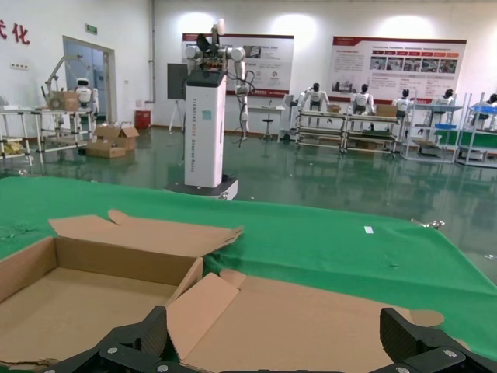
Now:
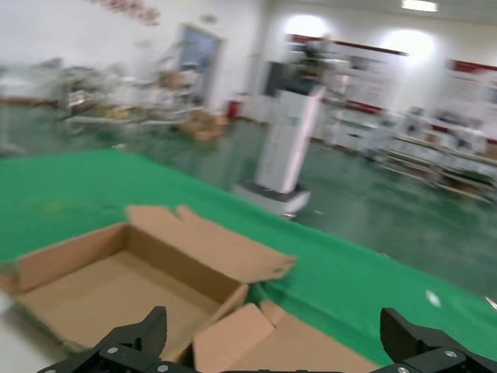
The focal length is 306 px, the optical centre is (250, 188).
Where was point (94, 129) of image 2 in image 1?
out of view
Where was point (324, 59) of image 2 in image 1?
[220, 49]
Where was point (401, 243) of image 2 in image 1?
[331, 206]
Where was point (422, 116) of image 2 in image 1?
[319, 90]
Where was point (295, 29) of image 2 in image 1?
[185, 27]
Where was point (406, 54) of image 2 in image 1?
[293, 37]
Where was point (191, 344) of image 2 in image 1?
hidden
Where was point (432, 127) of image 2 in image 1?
[330, 98]
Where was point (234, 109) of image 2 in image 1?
[142, 119]
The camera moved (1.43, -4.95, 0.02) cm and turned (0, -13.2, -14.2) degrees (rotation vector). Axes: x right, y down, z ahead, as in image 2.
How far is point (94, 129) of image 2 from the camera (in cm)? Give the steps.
Same point in image 1: out of view, so can't triangulate
Depth ≈ 426.8 cm
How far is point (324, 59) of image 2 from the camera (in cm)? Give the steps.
Same point in image 1: (220, 49)
Lens distortion: small
With the camera's turn undone = (220, 49) rotated by (0, 13.2, 14.2) degrees = (326, 52)
Shift in y = 52 − 59 = -7 px, too small to triangulate
Depth ≈ 252.9 cm
